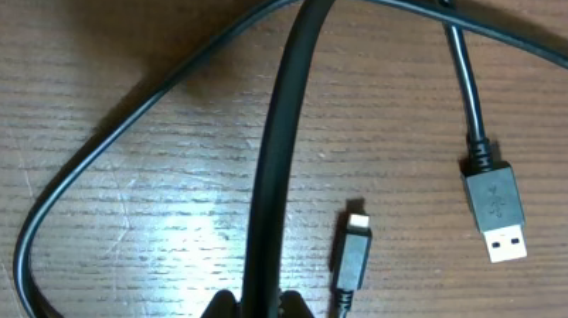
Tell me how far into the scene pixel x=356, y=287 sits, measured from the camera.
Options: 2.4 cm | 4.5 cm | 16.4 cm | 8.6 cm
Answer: 16.4 cm
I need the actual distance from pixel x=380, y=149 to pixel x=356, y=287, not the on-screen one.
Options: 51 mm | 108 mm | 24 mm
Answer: 51 mm
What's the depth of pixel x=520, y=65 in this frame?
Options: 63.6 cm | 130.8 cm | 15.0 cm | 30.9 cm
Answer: 15.0 cm
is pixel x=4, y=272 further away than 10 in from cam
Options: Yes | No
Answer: No
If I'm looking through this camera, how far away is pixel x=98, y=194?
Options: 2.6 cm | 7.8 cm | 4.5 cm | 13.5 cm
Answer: 13.5 cm
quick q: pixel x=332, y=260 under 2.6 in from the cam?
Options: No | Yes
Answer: No
